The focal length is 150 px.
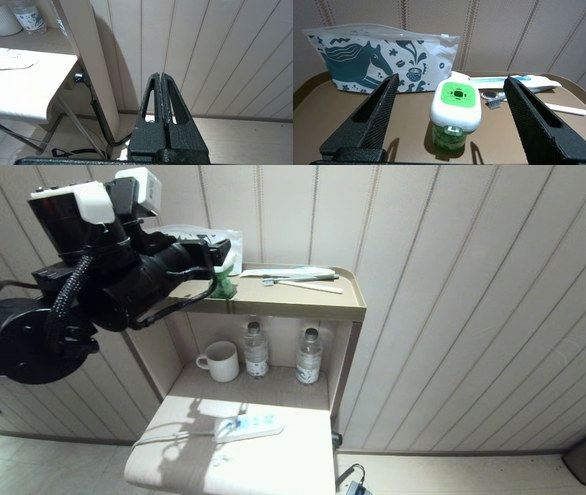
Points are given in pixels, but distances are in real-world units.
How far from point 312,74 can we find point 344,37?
0.545 ft

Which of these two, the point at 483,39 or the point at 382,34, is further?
the point at 483,39

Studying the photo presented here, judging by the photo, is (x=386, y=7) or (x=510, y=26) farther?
(x=510, y=26)

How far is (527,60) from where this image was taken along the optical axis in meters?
0.37

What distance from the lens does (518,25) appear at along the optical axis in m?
0.31

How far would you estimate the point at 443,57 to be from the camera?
0.26 metres

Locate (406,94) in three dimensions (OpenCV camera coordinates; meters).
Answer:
(-0.061, 0.016, 0.270)

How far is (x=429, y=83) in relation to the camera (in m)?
0.27

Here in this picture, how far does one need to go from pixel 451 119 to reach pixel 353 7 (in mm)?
252

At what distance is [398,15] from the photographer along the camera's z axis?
26.6cm

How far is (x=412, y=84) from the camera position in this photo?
10.40 inches

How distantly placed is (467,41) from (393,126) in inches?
8.86

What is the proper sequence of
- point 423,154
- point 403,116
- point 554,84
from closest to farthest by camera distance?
point 423,154 < point 403,116 < point 554,84

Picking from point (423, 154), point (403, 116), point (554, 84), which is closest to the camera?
point (423, 154)

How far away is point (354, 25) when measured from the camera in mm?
231

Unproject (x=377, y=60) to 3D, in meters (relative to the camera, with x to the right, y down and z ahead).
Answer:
(-0.098, -0.039, 0.232)

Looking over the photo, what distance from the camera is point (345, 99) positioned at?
0.25 m

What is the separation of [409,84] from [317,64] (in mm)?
204

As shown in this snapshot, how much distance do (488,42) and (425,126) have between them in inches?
9.01

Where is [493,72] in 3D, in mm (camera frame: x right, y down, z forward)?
(116, -26, 318)

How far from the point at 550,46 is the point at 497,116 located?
0.832ft

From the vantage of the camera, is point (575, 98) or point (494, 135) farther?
point (575, 98)

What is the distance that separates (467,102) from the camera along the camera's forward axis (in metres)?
0.15
